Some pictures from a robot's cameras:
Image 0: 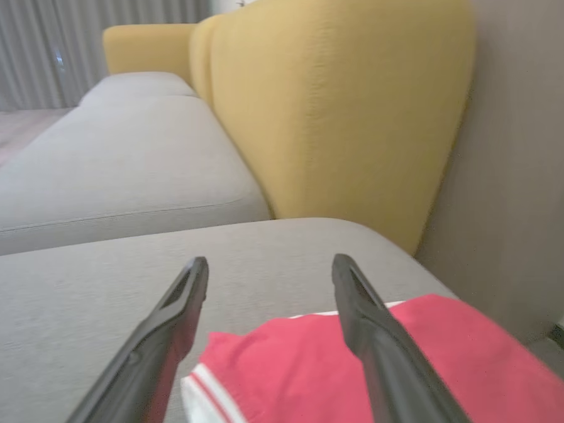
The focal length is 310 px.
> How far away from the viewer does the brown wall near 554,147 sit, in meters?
0.459
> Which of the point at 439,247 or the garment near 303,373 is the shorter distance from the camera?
garment near 303,373
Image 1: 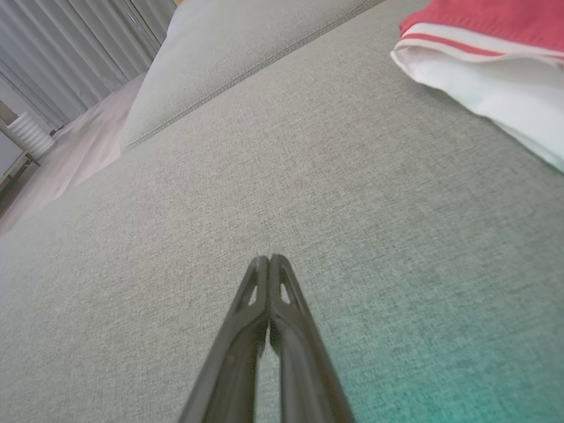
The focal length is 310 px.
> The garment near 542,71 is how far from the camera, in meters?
0.126
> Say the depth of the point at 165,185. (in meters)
0.241
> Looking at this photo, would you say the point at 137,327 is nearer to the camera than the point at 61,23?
Yes.
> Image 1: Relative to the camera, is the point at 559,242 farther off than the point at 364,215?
No.
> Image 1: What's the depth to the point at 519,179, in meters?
0.126
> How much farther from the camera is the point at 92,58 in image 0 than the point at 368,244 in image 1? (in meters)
2.796
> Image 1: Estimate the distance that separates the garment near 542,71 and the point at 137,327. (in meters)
0.213
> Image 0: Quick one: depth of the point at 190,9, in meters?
3.033
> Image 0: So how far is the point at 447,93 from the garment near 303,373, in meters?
0.520
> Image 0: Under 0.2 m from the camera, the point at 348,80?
No.
